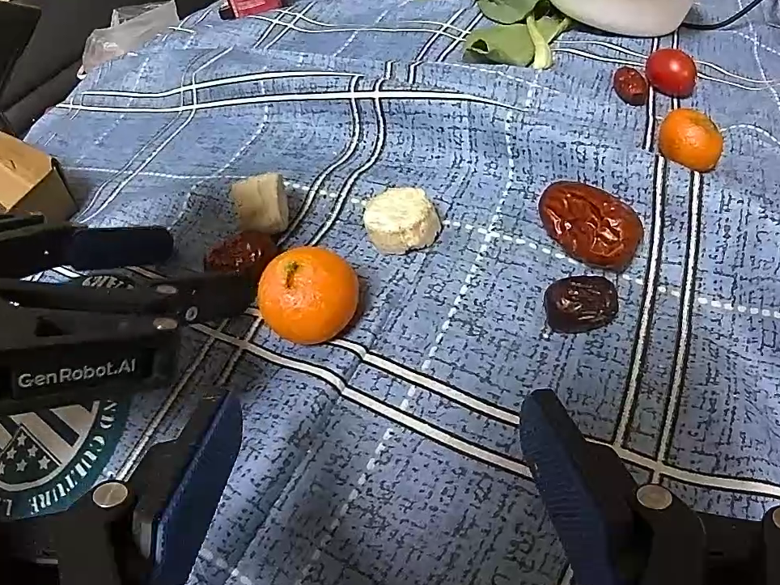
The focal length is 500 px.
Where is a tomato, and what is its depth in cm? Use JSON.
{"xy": [671, 72], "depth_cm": 23.6}
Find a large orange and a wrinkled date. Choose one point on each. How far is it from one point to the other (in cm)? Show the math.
Large orange: pixel (307, 294), depth ≈ 16.3 cm
Wrinkled date: pixel (586, 222), depth ≈ 17.0 cm
Gap in the image plane ≈ 10.2 cm
Depth gap = 17.0 - 16.3 = 0.7 cm
Total distance = sqrt(gap in the image plane^2 + depth gap^2) = sqrt(10.2^2 + 0.7^2) = 10.2 cm
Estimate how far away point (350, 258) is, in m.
0.205
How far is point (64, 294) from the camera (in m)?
0.129
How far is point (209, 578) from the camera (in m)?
0.125
